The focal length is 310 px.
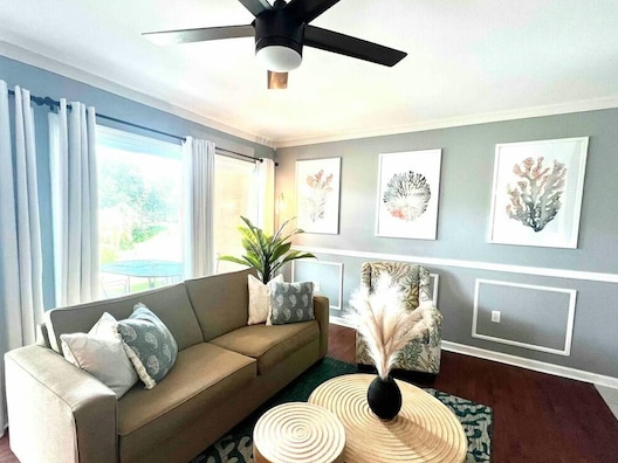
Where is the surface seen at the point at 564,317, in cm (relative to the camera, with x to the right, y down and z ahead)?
(237, 81, 292)

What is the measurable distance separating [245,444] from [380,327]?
3.91 ft

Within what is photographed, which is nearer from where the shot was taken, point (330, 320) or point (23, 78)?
point (23, 78)

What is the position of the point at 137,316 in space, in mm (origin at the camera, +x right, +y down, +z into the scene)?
(-1060, 525, 1827)

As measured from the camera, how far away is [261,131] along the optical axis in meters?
3.99

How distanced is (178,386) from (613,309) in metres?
3.55

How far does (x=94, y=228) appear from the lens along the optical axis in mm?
2338

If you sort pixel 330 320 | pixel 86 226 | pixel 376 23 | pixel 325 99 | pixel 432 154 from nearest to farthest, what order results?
pixel 376 23 → pixel 86 226 → pixel 325 99 → pixel 432 154 → pixel 330 320

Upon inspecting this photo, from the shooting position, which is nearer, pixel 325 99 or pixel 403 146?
pixel 325 99

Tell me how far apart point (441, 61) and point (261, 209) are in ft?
8.85

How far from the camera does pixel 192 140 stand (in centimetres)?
312

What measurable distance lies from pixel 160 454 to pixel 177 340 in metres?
0.73

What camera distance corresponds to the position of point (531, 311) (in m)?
3.04

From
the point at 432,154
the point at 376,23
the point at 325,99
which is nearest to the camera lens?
the point at 376,23

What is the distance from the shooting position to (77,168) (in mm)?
2215

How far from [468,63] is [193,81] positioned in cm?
209

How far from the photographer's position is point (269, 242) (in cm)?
345

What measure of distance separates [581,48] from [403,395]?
2.36 m

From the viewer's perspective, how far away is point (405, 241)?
3.65 m

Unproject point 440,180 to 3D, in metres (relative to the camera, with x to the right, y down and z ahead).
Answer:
(1.43, -0.55, 3.43)

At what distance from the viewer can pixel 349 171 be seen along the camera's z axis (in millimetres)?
3966

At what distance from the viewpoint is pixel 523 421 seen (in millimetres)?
2217

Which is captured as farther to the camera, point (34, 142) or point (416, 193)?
point (416, 193)
